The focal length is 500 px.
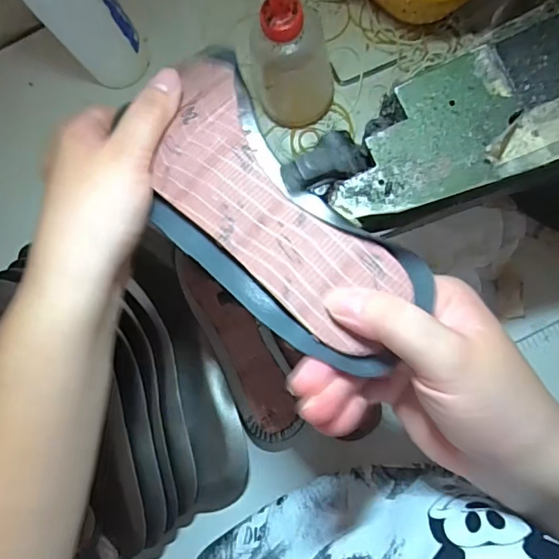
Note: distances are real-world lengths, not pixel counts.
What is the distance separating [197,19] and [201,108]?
9.89 inches

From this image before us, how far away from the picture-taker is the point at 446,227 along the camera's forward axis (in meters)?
0.411

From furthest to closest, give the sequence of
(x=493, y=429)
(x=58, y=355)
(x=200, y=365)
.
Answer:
1. (x=200, y=365)
2. (x=58, y=355)
3. (x=493, y=429)

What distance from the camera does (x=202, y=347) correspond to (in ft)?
1.352

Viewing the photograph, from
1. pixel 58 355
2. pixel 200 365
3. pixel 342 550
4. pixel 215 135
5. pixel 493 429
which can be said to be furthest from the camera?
pixel 200 365

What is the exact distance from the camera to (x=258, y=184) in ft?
0.818

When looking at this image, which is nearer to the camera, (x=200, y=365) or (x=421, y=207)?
(x=421, y=207)

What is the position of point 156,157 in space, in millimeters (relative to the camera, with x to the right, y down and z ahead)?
(-65, -64, 262)

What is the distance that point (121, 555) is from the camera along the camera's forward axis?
0.417 metres

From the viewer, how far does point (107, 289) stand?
0.245 m

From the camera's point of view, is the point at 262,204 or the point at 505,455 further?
the point at 262,204

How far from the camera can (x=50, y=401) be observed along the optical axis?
0.231m

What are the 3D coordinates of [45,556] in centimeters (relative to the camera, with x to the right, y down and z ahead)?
(-11.9, 14.1, 25.2)

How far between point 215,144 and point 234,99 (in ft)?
0.094

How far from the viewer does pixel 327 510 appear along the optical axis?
0.335 metres

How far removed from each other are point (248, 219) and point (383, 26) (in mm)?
296

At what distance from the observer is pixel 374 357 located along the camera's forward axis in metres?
0.228

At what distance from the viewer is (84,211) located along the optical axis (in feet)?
0.775

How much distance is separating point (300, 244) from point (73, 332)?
0.378 ft

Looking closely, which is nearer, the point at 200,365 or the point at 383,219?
the point at 383,219

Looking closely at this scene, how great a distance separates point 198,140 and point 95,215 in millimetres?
65

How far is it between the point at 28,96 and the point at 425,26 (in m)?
0.371

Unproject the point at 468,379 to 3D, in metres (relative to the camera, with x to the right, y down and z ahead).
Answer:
(0.078, 0.041, 0.204)
